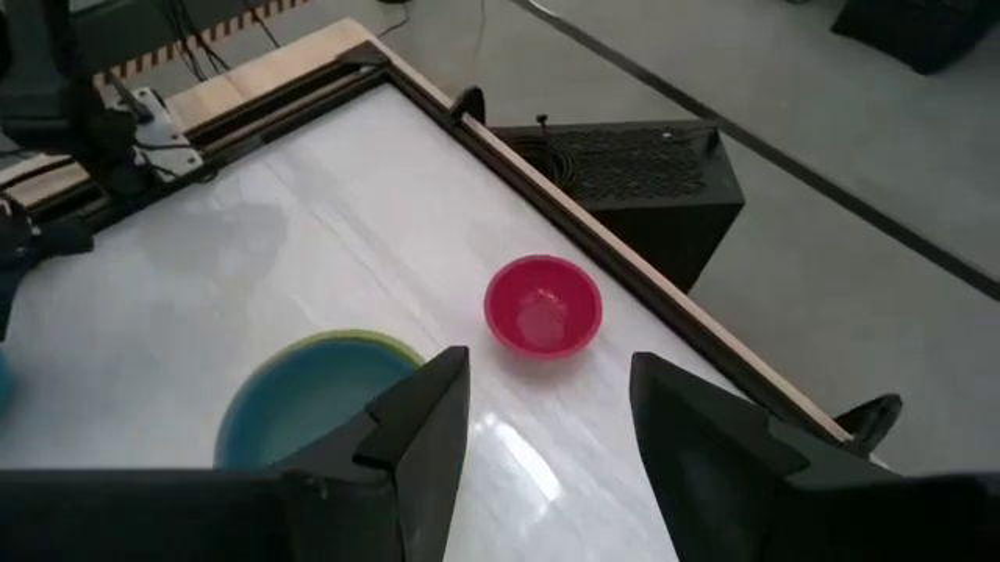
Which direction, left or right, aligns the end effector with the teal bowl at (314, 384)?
Left.
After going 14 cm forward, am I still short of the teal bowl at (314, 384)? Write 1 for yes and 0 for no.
1
